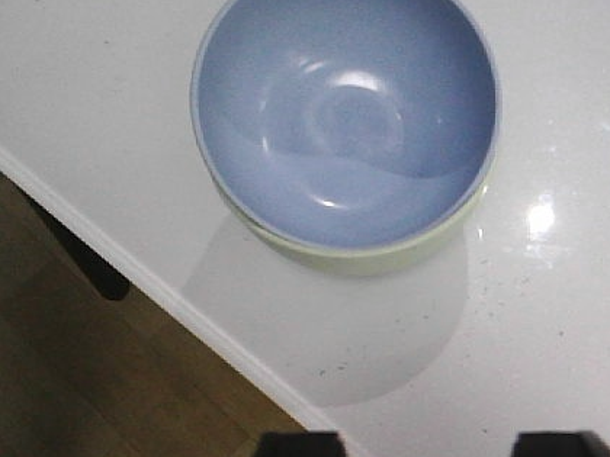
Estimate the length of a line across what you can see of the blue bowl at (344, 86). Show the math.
Physical size ≈ 13.3 cm
Edge pixels: (192, 112), (497, 112)
Size in pixels = 497 - 192 = 305 px
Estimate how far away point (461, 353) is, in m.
0.341
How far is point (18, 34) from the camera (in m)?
0.433
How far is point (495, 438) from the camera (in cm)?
32.3
